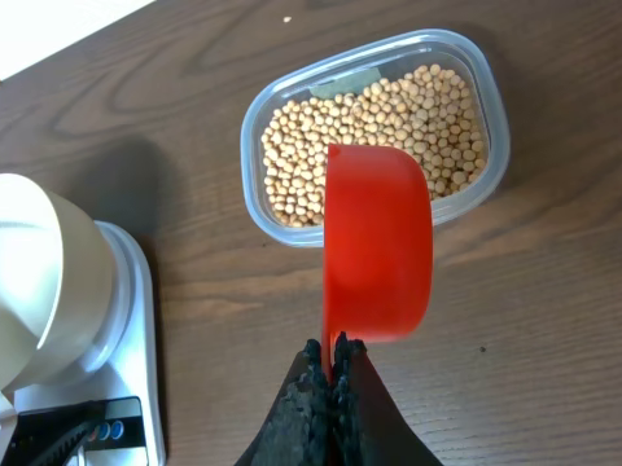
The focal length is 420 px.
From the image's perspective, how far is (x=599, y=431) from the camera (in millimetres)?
236

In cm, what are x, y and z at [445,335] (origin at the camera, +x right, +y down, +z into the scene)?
(8.9, 6.8, 27.8)

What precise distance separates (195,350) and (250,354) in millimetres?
52

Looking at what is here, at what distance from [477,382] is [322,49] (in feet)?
0.946

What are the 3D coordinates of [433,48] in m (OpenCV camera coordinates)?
(0.074, -0.112, 0.252)

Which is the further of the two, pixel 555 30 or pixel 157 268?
pixel 157 268

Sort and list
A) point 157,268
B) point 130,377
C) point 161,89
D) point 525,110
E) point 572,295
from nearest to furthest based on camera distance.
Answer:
1. point 572,295
2. point 525,110
3. point 130,377
4. point 157,268
5. point 161,89

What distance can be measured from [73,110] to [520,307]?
485 millimetres

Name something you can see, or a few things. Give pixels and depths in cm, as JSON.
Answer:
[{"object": "small kitchen scale", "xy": [140, 311], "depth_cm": 34.9}]

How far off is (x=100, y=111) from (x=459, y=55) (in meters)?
0.377

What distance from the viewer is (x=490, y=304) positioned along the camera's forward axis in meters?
0.271

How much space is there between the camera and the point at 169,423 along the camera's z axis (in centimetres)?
34.3

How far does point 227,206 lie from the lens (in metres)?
0.365

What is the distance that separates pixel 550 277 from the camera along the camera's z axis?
0.858 feet

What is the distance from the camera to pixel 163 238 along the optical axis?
15.13 inches

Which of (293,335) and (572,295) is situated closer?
(572,295)

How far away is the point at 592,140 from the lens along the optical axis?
268 mm

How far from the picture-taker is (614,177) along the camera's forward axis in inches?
10.20
